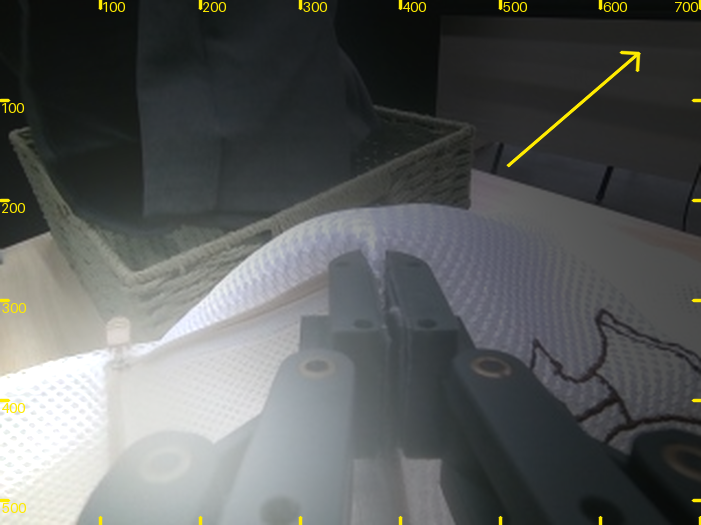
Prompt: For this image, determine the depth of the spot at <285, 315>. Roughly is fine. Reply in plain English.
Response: Estimated at 14 cm.

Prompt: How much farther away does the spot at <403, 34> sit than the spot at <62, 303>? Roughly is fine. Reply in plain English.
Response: Around 79 cm deeper.

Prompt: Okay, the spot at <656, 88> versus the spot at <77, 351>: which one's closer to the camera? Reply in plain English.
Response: The spot at <77, 351> is closest.

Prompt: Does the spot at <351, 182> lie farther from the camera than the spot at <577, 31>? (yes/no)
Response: no

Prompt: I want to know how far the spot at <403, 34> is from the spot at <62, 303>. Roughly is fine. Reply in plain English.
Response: 108 cm

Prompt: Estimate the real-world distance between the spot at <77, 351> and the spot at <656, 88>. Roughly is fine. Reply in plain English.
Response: Looks like 144 cm.

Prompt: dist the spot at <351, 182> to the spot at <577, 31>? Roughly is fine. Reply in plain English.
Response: Close to 135 cm.

